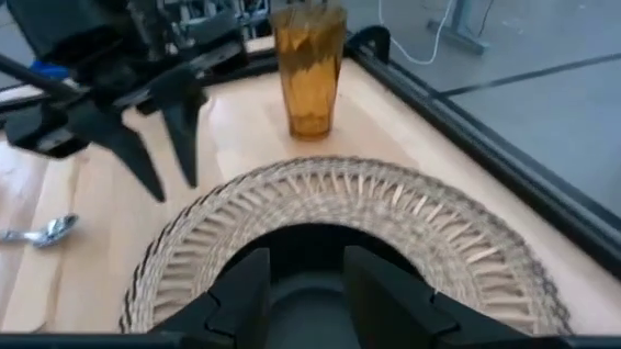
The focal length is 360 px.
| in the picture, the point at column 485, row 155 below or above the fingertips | above |
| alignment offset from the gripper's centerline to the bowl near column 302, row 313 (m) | right by 0.016 / down by 0.141 |
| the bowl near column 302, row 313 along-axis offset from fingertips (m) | 0.156 |
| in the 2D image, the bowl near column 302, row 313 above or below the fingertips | below |
